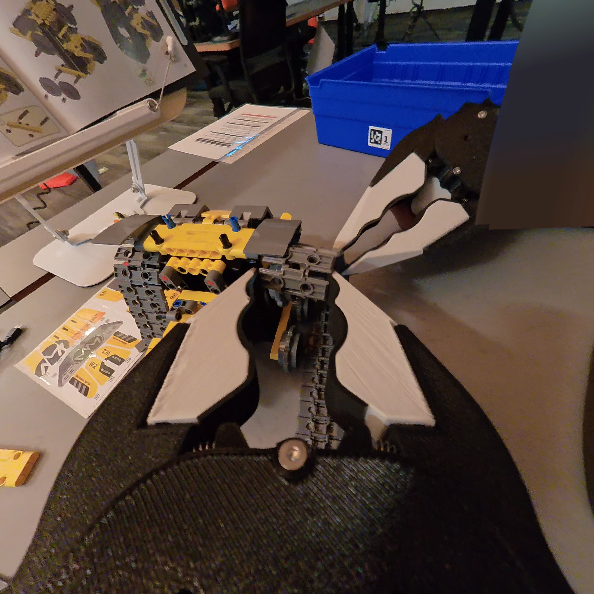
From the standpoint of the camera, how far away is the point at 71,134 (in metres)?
0.260

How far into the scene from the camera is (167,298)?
177 millimetres

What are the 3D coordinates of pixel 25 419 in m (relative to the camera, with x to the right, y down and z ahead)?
(-0.249, 0.112, 0.229)

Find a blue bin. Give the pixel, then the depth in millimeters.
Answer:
(401,96), 342 millimeters

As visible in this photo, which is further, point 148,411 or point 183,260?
point 183,260

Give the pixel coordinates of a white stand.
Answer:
[96,249]

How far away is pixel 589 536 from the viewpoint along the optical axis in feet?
0.464

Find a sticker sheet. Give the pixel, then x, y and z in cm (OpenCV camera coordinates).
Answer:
(83, 347), at (-23.2, 5.4, 27.0)

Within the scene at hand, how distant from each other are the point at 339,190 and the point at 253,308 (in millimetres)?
342

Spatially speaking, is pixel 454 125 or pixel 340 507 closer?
pixel 340 507

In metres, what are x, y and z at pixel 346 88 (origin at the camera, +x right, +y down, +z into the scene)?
(0.075, -0.318, 0.380)

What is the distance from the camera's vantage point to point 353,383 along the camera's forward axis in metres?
0.072

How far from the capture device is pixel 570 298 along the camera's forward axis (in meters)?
0.229

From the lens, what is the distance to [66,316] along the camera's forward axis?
0.301m

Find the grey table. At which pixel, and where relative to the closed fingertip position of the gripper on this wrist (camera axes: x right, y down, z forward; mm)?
(482, 321), offset (169, 37, 75)

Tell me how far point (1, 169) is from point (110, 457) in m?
0.314

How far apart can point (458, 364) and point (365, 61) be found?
0.593 m

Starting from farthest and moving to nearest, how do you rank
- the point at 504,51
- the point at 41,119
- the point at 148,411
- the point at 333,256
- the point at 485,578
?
the point at 504,51, the point at 41,119, the point at 333,256, the point at 148,411, the point at 485,578

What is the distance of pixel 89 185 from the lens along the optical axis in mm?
1596

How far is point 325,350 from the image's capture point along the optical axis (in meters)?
0.219

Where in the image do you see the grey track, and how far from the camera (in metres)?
(295, 273), 0.133 metres

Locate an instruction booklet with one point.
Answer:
(80, 64)

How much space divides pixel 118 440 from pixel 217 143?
0.651 m
